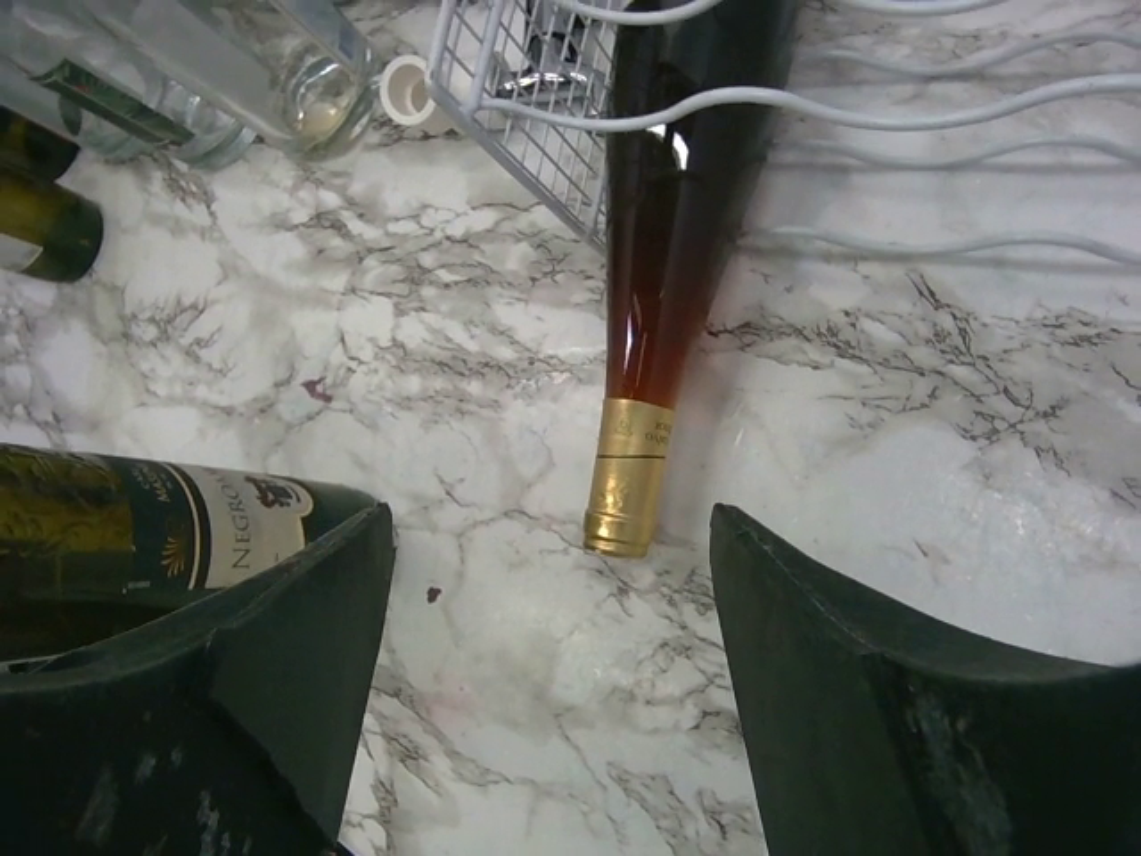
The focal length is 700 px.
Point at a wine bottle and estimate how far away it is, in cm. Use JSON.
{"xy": [49, 227], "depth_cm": 50.3}
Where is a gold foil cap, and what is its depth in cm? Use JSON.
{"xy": [619, 525], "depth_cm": 27.9}
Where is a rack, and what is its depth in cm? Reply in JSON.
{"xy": [517, 66], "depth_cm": 39.0}
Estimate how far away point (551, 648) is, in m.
0.330
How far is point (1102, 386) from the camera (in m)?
0.256
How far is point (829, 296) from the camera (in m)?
0.302
